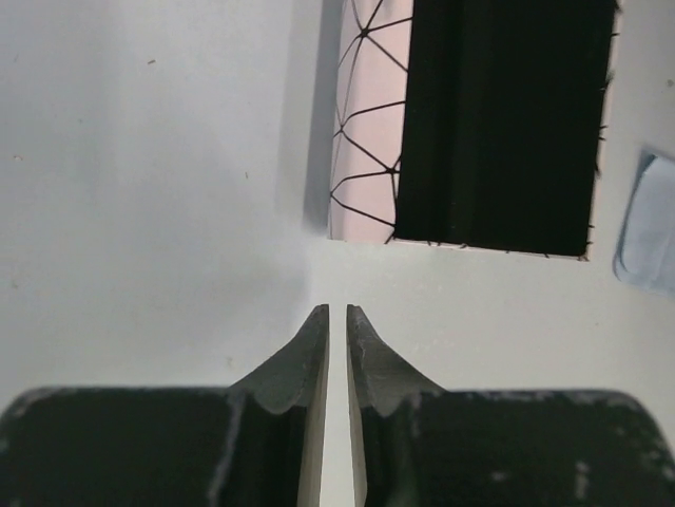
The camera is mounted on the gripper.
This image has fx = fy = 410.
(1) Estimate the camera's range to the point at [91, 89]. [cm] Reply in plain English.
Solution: The point at [91, 89] sits about 15.4 cm away.
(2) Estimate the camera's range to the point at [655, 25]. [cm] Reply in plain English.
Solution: The point at [655, 25] sits about 21.1 cm away.
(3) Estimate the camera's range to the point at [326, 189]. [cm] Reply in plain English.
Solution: The point at [326, 189] sits about 17.8 cm away.
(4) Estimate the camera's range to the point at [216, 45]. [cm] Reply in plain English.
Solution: The point at [216, 45] sits about 16.3 cm away.
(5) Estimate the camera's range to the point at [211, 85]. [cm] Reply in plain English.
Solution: The point at [211, 85] sits about 16.4 cm away.
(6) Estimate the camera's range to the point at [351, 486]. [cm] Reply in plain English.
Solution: The point at [351, 486] sits about 19.4 cm away.
